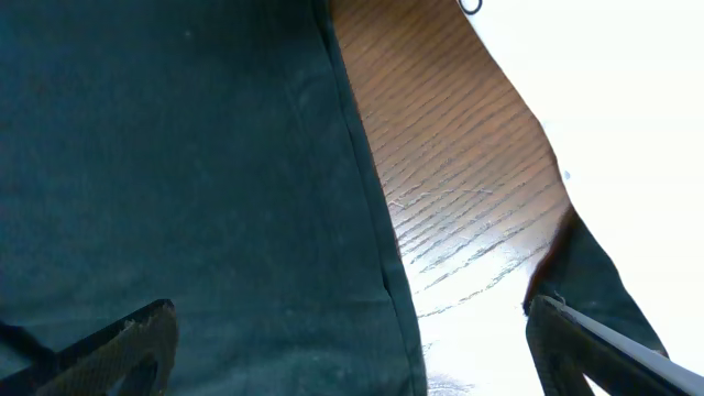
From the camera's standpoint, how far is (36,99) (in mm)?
195

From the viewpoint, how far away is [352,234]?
0.618ft

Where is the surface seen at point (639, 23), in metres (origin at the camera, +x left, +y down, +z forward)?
(-0.113, -0.067, 0.137)

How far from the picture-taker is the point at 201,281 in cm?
21.4

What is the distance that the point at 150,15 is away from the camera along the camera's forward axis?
0.171 metres

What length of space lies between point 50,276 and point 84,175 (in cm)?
8.1

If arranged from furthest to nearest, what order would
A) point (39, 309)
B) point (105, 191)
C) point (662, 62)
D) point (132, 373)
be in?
point (39, 309) → point (105, 191) → point (662, 62) → point (132, 373)

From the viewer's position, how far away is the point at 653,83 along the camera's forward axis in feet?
0.468

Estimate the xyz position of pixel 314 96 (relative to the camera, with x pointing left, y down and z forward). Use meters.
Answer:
(0.017, -0.048, 0.171)

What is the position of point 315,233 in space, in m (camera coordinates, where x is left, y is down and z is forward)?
(0.018, 0.020, 0.192)

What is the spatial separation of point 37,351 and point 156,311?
256 mm

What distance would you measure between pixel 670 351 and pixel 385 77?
0.196 metres

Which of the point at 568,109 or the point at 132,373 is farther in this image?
the point at 568,109

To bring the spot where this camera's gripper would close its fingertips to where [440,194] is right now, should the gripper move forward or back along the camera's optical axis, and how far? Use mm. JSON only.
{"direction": "forward", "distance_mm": 81}

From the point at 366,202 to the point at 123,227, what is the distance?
5.80 inches

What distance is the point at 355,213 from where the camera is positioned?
0.185 meters

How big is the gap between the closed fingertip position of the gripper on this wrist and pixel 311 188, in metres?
0.100

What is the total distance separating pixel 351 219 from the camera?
0.186 meters

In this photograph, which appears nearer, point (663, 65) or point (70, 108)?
point (663, 65)

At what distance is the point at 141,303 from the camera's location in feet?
0.749

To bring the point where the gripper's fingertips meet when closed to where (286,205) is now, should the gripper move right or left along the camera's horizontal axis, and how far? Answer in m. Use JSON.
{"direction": "left", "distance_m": 0.033}

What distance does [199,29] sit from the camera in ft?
0.555

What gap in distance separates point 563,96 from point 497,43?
0.036m

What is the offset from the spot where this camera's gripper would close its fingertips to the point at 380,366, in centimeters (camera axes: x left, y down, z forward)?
(-1.9, 6.6, 11.6)

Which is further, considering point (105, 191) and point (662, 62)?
point (105, 191)

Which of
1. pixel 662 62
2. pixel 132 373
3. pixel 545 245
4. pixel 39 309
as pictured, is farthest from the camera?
pixel 39 309

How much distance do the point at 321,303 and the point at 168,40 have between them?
6.25 inches
